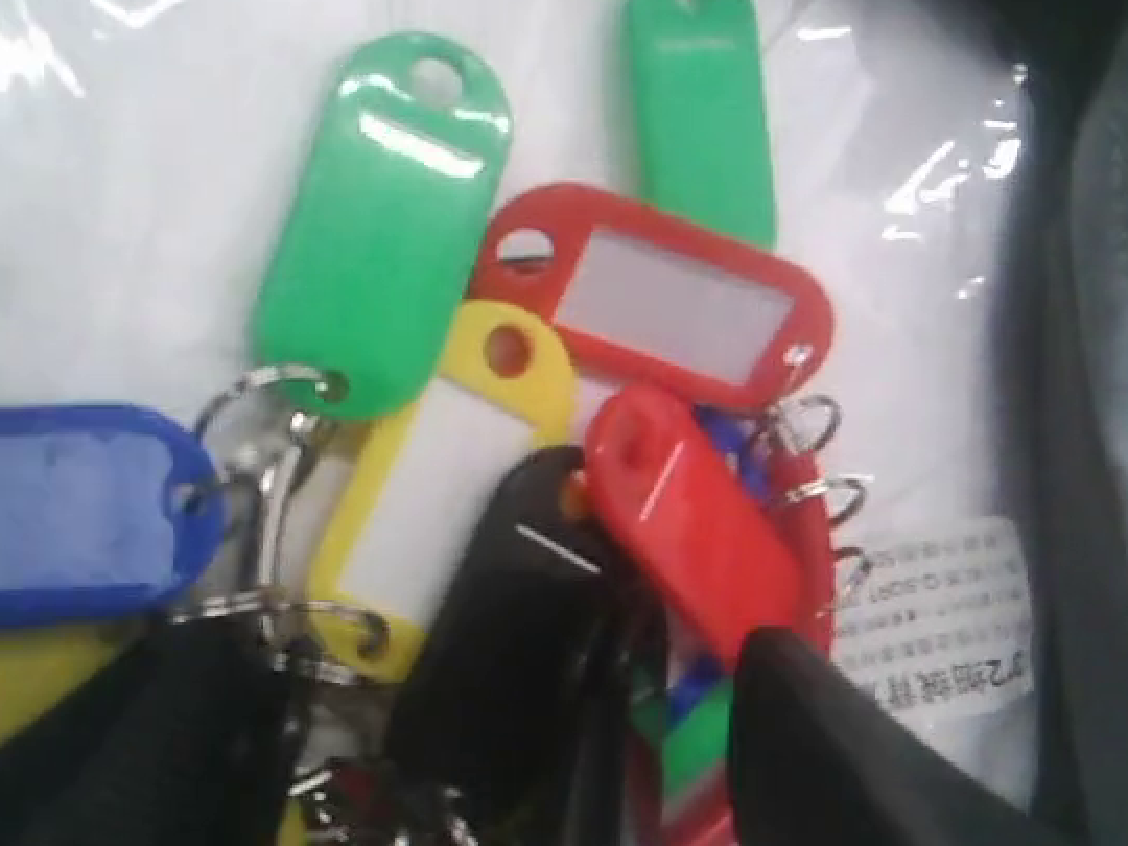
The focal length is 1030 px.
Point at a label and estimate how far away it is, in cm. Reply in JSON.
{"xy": [934, 638], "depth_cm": 14.8}
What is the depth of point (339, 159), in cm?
11.2
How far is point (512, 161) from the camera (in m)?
0.130
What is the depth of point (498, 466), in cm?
11.8
